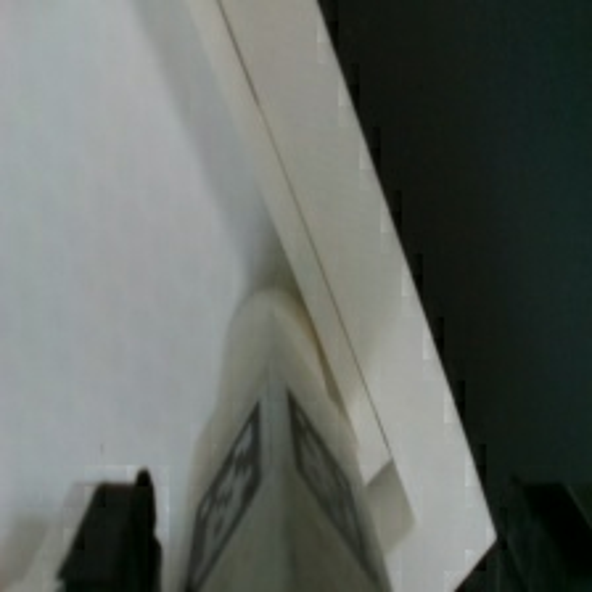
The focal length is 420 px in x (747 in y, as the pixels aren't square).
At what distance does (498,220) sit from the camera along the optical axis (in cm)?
14.5

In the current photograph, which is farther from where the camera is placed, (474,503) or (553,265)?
(553,265)

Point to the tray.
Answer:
[107, 239]

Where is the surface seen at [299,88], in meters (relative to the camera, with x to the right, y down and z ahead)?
(0.000, -0.029, 0.106)

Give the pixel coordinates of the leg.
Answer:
(278,463)

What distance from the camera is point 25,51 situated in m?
0.123

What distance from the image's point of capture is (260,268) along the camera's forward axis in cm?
13.7

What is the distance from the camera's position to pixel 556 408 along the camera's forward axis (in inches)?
6.20

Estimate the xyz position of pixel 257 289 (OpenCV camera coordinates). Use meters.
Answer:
(-0.014, 0.000, 0.138)

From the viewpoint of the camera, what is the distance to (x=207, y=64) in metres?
0.127

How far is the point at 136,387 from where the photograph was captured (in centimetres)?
13.9

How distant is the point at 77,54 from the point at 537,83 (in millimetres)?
146

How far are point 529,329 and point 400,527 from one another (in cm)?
6.7

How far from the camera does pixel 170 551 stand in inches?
5.64

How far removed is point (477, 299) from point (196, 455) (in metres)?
0.103

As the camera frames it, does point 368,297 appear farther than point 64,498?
No

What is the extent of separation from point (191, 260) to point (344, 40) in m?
0.063

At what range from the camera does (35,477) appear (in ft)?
0.461
